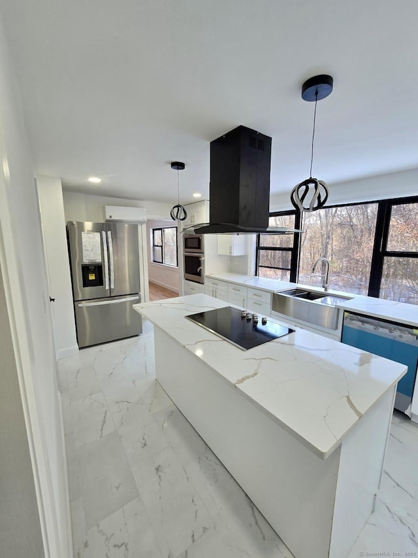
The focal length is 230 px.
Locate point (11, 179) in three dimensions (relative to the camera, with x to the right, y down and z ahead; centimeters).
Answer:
(-53, -27, 62)

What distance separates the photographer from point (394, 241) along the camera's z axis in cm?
264

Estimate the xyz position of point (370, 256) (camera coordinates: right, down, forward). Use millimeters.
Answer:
(2009, -276, 2848)

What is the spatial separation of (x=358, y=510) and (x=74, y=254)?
3517mm

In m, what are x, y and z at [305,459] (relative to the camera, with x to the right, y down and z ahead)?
(0.44, 0.82, 1.04)

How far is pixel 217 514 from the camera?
4.27 ft

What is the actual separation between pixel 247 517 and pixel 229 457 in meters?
0.29

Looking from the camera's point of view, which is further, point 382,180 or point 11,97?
point 382,180

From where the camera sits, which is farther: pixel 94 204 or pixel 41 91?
pixel 94 204

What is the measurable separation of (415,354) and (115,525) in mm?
2472

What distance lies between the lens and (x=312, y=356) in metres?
1.38

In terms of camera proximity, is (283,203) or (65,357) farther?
(283,203)

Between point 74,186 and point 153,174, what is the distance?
4.40ft

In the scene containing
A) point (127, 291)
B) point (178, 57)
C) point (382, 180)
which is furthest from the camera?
point (127, 291)

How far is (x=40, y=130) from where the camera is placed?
1.63m

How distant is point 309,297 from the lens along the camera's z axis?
10.3 ft

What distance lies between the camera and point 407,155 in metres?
2.07

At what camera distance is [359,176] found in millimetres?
2734

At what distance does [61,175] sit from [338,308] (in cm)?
348

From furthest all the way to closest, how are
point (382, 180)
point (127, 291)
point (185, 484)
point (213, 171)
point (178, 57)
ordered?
point (127, 291) > point (382, 180) > point (213, 171) > point (185, 484) > point (178, 57)

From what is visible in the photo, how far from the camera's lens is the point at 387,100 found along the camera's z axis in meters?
1.30

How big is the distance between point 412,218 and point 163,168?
9.13ft

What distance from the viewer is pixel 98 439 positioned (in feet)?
5.89
